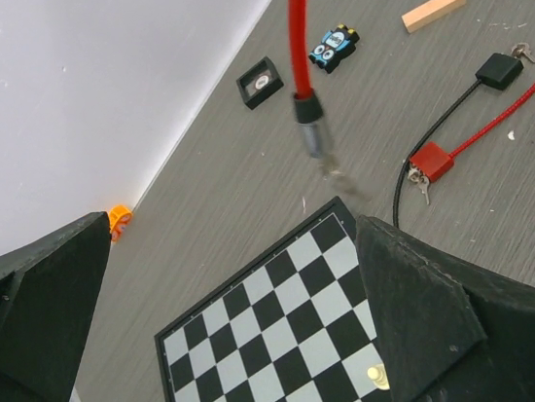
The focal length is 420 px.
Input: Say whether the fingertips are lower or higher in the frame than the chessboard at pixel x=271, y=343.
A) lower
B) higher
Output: B
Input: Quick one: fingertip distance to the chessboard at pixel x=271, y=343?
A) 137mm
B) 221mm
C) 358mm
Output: C
